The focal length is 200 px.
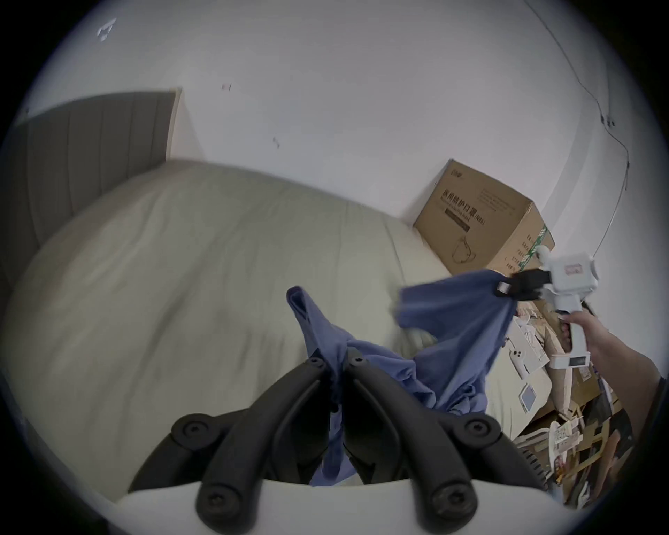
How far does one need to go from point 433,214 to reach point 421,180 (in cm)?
21.1

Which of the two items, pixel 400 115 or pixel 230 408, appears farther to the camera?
pixel 400 115

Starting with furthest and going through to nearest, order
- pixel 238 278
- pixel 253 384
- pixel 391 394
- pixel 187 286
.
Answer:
pixel 238 278
pixel 187 286
pixel 253 384
pixel 391 394

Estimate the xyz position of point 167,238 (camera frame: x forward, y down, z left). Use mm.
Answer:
(334, -66, 373)

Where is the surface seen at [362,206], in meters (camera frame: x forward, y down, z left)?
(1.029, -0.333, -0.148)

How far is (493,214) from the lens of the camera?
667 millimetres

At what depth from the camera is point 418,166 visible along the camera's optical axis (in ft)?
3.16

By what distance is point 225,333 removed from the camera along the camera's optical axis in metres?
0.26

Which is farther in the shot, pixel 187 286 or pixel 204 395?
pixel 187 286

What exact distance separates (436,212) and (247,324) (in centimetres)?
111.6

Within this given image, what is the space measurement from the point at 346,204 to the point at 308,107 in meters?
0.52

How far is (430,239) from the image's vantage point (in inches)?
40.80

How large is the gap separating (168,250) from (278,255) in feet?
0.83

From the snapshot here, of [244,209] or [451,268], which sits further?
[451,268]

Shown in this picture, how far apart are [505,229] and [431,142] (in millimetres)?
620

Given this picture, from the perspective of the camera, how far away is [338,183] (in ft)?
3.24

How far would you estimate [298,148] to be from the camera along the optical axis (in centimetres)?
84.3

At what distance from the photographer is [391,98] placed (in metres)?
0.71

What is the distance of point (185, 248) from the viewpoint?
341 millimetres

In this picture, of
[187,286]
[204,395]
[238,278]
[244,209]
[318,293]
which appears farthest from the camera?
[244,209]

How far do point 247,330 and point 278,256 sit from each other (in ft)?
0.67

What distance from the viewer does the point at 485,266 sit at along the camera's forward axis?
0.68 meters

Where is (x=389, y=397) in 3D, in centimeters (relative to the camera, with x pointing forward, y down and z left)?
(6.2, 4.8, -2.0)
